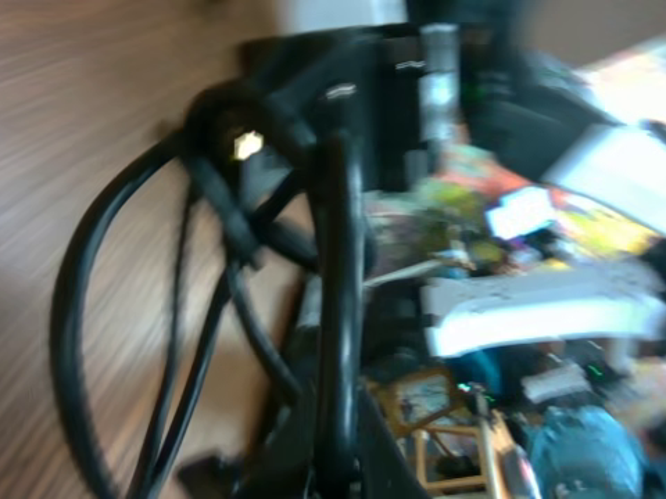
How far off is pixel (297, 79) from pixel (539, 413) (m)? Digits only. 1.665
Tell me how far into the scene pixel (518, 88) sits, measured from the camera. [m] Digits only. 0.249
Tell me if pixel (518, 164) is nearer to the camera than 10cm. no
